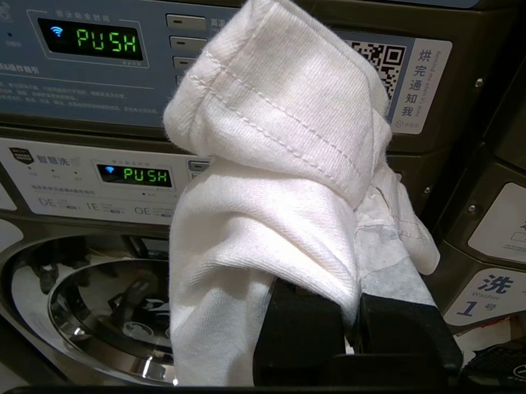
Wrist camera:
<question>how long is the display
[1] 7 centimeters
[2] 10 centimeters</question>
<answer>1</answer>
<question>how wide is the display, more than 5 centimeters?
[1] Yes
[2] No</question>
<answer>2</answer>
